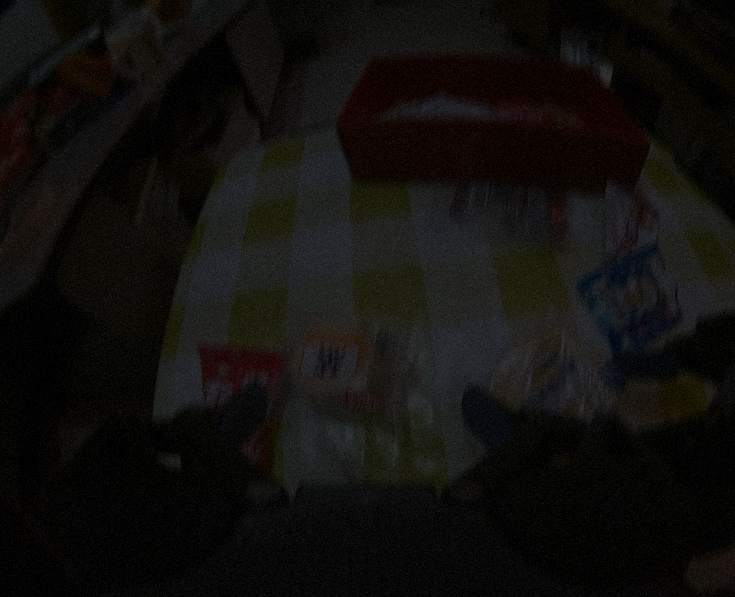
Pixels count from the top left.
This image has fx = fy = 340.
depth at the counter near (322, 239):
29.8cm
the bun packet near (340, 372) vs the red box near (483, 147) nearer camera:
the bun packet
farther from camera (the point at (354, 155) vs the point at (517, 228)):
the point at (354, 155)
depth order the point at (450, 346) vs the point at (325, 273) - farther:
the point at (325, 273)
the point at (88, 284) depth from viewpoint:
22.2cm
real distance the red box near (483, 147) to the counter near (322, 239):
16.3cm
